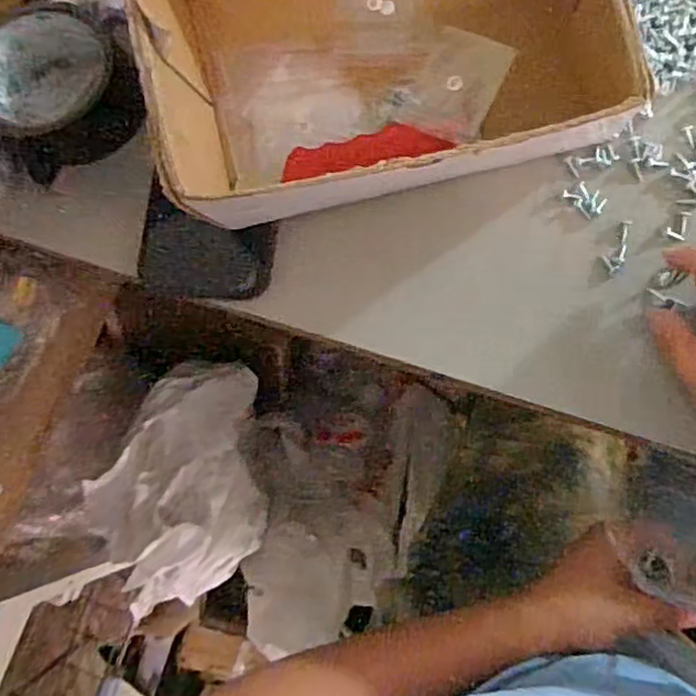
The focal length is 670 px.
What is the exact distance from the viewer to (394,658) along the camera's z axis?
0.425 meters

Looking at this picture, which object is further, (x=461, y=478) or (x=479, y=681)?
(x=461, y=478)

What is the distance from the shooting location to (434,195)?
421 mm

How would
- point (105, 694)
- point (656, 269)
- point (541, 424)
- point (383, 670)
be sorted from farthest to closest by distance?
point (105, 694) > point (541, 424) > point (383, 670) > point (656, 269)

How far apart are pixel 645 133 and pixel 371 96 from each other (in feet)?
0.582

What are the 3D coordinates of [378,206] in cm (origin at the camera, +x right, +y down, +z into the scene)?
(2.2, -9.3, 42.6)

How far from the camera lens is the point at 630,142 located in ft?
1.288

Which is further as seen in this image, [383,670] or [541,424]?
[541,424]

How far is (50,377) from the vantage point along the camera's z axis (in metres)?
0.558

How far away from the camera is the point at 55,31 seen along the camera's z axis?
18.43 inches

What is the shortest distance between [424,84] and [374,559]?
1.666ft

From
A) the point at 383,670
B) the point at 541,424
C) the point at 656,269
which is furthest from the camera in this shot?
the point at 541,424

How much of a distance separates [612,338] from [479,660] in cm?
20.7

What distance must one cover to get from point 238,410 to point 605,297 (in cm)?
44.1

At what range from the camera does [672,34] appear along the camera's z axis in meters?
0.389

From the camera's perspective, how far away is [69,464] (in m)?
0.684

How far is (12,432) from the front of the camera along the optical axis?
547mm

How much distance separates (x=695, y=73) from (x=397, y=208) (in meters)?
0.214

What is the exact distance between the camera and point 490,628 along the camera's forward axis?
42.3 cm

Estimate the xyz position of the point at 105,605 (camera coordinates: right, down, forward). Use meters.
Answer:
(-0.311, 0.336, 1.027)

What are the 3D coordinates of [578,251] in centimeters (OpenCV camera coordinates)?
(14.5, -6.1, 39.5)

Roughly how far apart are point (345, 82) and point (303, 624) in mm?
543
